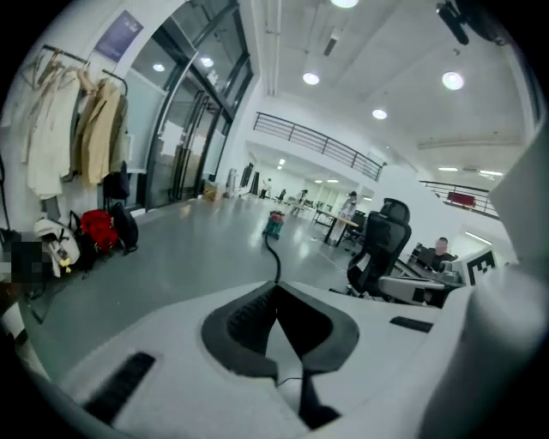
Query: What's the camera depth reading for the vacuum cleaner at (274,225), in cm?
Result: 252 cm
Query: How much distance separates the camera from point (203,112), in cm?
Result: 216 cm
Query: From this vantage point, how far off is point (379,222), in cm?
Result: 92 cm
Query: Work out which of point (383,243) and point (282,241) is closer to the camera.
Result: point (383,243)
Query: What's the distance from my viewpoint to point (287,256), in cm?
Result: 202 cm
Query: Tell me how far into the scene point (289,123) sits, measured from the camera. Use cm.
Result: 463 cm
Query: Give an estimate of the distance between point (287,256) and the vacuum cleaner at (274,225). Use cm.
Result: 73 cm
